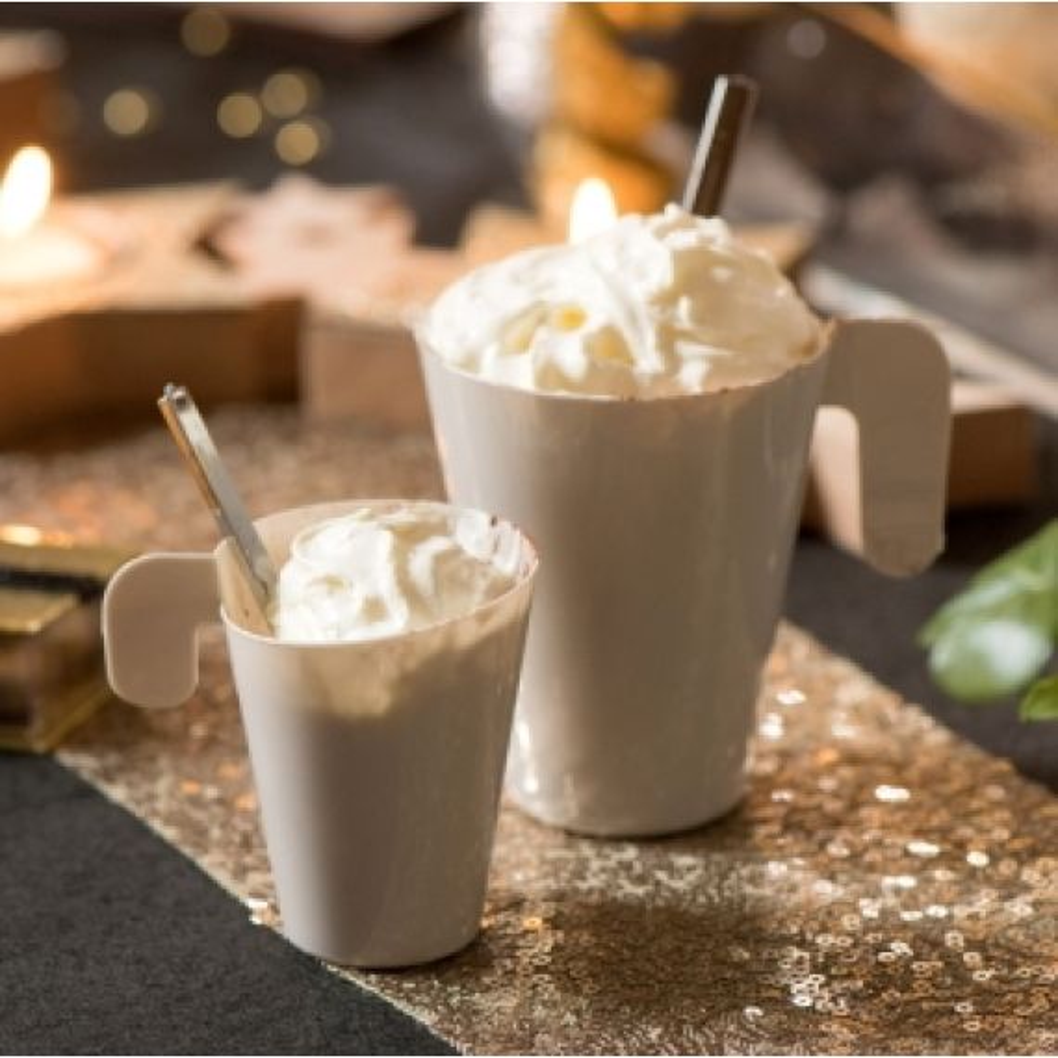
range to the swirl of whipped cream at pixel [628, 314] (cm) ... 68
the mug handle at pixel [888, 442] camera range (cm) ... 72
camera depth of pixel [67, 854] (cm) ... 72
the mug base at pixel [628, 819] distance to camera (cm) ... 71
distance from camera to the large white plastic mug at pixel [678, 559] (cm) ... 69
